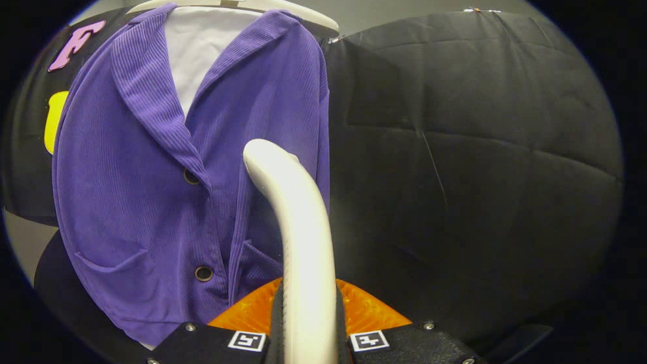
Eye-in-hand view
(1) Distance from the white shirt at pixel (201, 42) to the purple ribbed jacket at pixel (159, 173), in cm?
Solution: 18.2 cm.
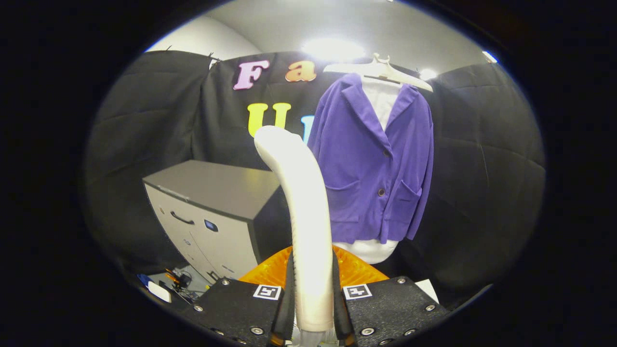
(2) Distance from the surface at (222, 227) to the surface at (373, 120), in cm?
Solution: 48.9 cm.
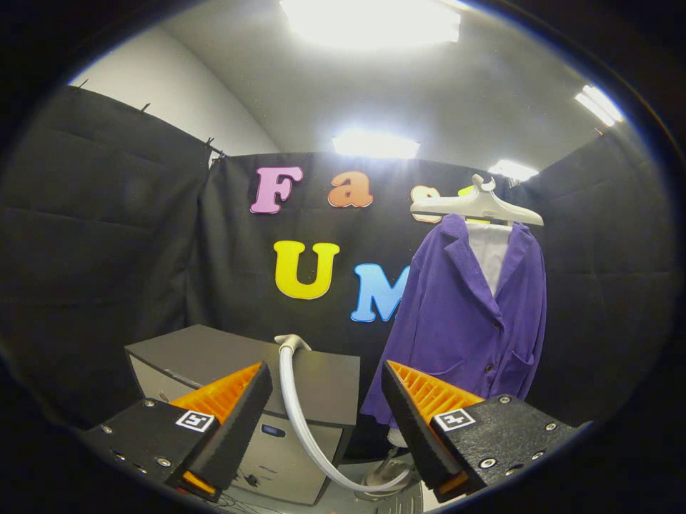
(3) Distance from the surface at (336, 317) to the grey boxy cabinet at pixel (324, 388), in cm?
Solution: 63.9 cm.
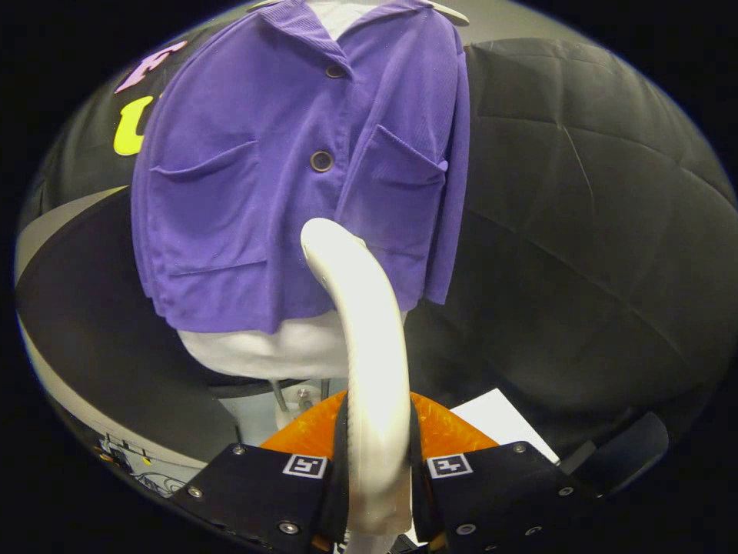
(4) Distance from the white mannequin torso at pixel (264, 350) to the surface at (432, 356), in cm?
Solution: 74.1 cm.
